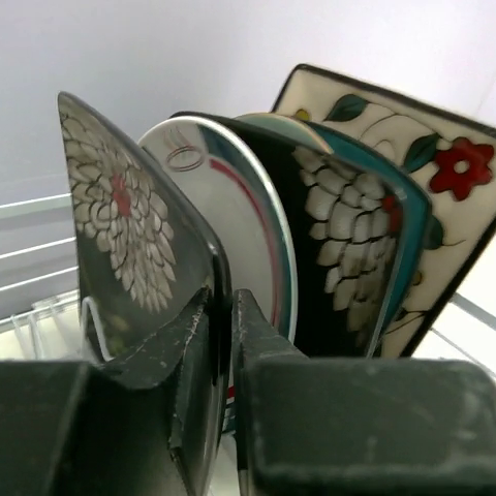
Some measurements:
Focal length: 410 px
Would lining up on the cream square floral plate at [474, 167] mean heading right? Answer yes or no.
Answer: yes
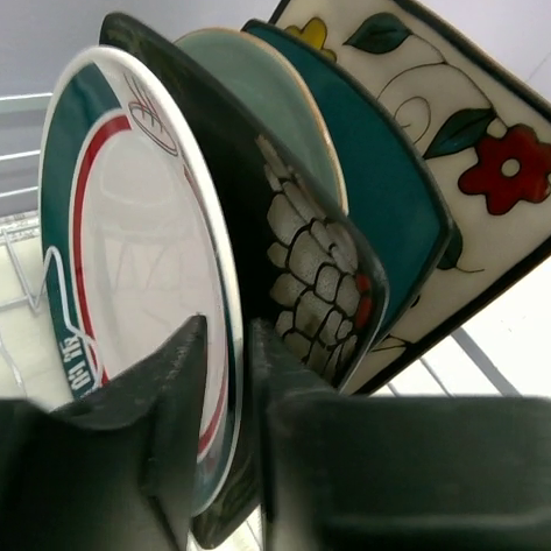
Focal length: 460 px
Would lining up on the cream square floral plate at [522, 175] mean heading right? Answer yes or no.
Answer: yes
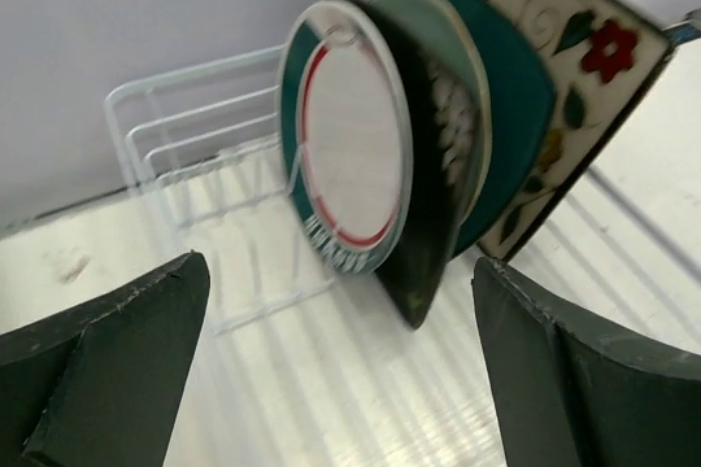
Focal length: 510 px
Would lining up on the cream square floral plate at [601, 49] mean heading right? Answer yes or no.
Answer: yes
